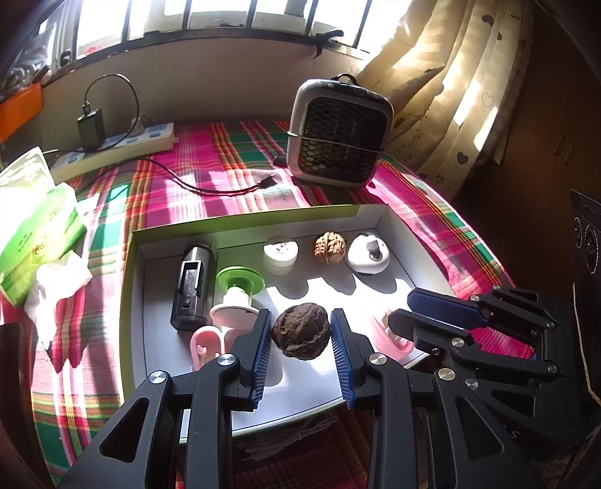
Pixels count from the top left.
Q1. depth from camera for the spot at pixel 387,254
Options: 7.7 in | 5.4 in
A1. 7.7 in

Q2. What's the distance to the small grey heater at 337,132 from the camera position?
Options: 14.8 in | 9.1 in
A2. 9.1 in

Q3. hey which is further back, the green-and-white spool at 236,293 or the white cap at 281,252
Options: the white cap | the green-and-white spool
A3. the white cap

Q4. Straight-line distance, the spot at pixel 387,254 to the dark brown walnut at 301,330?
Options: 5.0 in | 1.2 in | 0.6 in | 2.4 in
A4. 5.0 in

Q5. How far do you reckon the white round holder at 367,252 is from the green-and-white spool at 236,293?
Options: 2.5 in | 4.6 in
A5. 4.6 in

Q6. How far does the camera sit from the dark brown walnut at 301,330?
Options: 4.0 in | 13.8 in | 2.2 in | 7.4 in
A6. 4.0 in

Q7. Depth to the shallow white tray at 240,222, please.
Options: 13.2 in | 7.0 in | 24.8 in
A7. 7.0 in

